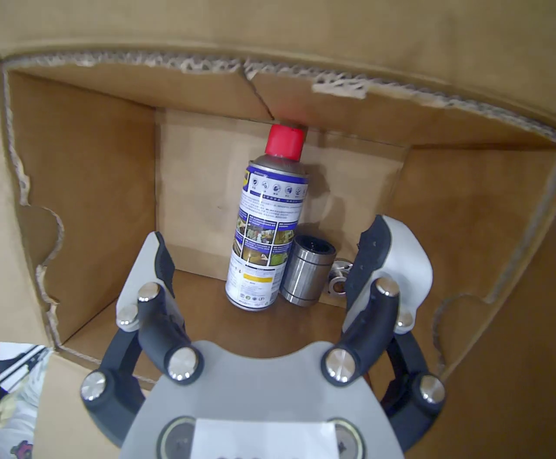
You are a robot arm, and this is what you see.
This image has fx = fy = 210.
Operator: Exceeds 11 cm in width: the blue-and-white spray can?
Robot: No
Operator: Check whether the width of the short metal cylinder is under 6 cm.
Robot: Yes
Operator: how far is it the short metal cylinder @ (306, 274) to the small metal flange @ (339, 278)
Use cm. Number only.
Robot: 5.5
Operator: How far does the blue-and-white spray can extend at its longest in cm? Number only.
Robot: 19.3
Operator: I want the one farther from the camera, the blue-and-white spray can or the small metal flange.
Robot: small metal flange
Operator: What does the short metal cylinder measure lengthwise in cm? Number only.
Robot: 8.0
